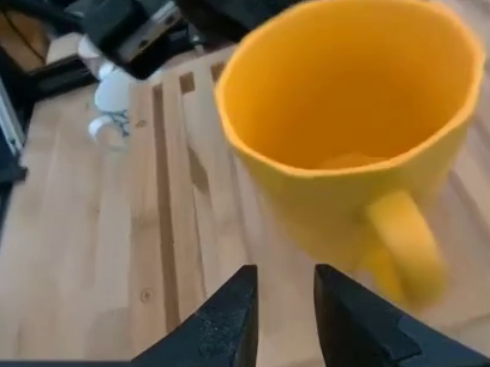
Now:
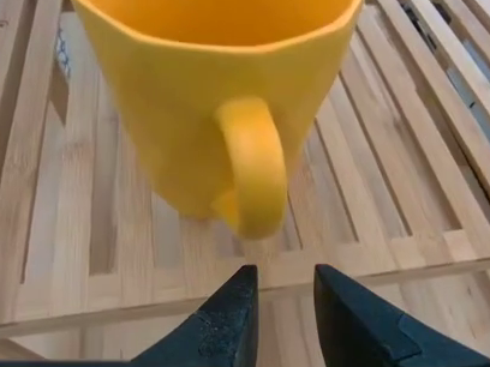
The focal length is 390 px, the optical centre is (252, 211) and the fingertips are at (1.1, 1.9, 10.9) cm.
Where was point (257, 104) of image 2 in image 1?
[399, 197]
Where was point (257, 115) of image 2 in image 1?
[402, 208]
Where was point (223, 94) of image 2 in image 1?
[369, 197]
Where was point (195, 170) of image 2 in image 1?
[345, 244]
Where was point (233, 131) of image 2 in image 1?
[383, 225]
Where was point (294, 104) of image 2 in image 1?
[429, 183]
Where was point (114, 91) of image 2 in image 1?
[271, 201]
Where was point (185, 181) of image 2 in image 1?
[335, 251]
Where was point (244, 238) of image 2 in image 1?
[408, 301]
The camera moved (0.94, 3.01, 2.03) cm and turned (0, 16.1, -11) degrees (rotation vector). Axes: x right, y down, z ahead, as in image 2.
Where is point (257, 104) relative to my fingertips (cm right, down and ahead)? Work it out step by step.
Same point in image 1: (399, 197)
Lens distortion: small
Without the rotation = (399, 197) rotated by (0, -16.1, 11) degrees = (284, 214)
Disparity in y = 214 - 104 = 110 px
Pixels from centre = 214 - 211 = 3 px
Depth = (focal length · move down - pixels from centre · move ahead) / disparity = (390 · 3.01 - 3 · 2.03) / 110 = (1173.9 - 6.09) / 110 = 1167.81 / 110 = 10.6 cm
Right of the camera = (x - centre x) · depth / focal length = (257 - 252) · 10.6 / 390 = 0.1 cm
Down from the camera = (y - centre y) · depth / focal length = (104 - 211) · 10.6 / 390 = -2.9 cm
Offset = (right, down, depth) - fingertips = (0.1, -2.9, 10.6) - (1.1, 1.9, 10.9) = (-1.0, -4.8, -0.3) cm
Would closing now pinch that exact spot? no
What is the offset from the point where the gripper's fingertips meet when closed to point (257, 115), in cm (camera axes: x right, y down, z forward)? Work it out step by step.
Same point in image 1: (402, 208)
Lens distortion: small
Without the rotation = (402, 208) rotated by (0, -16.1, 11) degrees = (284, 225)
Disparity in y = 225 - 115 = 110 px
Pixels from centre = 225 - 211 = 14 px
Depth = (focal length · move down - pixels from centre · move ahead) / disparity = (390 · 3.01 - 14 · 2.03) / 110 = (1173.9 - 28.42) / 110 = 1145.48 / 110 = 10.4 cm
Right of the camera = (x - centre x) · depth / focal length = (257 - 252) · 10.4 / 390 = 0.1 cm
Down from the camera = (y - centre y) · depth / focal length = (115 - 211) · 10.4 / 390 = -2.6 cm
Offset = (right, down, depth) - fingertips = (0.1, -2.6, 10.4) - (1.1, 1.9, 10.9) = (-1.0, -4.5, -0.5) cm
Would closing now pinch that exact spot? no
